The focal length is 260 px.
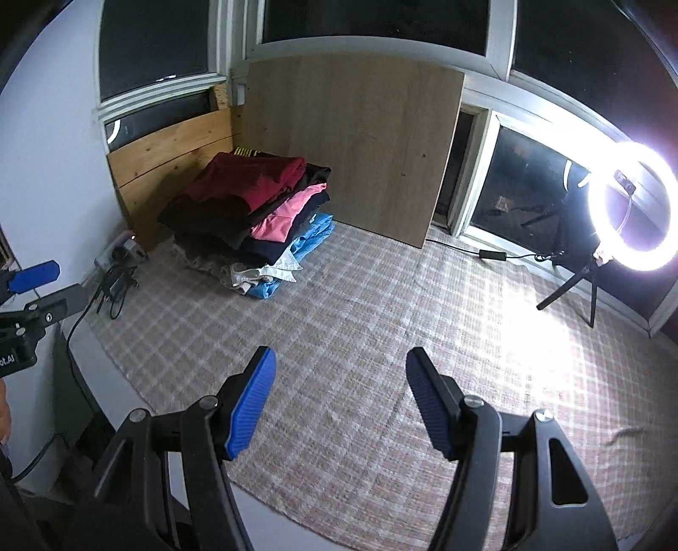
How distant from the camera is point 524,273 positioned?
54.0 centimetres

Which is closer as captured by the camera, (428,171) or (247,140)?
(428,171)

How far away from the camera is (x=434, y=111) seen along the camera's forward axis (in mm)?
410

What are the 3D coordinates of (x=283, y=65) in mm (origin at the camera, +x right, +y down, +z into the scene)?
(-140, -539, 467)

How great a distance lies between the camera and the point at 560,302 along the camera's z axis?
0.477 meters

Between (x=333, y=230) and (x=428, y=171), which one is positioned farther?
(x=333, y=230)

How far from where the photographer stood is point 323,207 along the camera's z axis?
0.632 m

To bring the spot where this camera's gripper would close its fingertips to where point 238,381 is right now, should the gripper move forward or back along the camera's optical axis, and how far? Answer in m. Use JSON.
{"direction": "back", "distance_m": 0.042}

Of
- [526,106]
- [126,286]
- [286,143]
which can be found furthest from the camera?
[286,143]

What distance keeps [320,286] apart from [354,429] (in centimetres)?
25.8

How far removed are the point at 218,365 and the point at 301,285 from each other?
0.675 feet

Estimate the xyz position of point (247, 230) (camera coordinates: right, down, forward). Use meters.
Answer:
(-0.135, -0.077, 0.359)

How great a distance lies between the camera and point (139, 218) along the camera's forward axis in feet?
1.579

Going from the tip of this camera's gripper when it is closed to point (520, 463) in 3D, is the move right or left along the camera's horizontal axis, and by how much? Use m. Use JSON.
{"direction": "right", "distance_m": 0.055}

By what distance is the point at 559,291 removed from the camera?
1.401 feet

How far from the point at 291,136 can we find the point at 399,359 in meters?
0.558

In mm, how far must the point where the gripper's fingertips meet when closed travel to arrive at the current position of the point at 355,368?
247

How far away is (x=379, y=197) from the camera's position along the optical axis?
0.558 metres

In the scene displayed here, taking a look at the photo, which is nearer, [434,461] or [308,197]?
[434,461]

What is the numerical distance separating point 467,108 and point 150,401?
0.798 m

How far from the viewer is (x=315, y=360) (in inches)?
14.46

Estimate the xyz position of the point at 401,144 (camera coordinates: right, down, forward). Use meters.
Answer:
(0.126, -0.287, 0.476)

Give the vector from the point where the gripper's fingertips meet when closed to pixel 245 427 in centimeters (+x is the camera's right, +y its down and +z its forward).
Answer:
(-3.3, 1.2, -5.5)

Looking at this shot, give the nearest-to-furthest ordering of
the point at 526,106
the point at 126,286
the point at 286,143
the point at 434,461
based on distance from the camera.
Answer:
1. the point at 434,461
2. the point at 526,106
3. the point at 126,286
4. the point at 286,143

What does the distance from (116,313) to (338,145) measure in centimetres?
60.3

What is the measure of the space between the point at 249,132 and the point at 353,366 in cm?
65.1

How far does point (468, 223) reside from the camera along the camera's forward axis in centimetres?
60.6
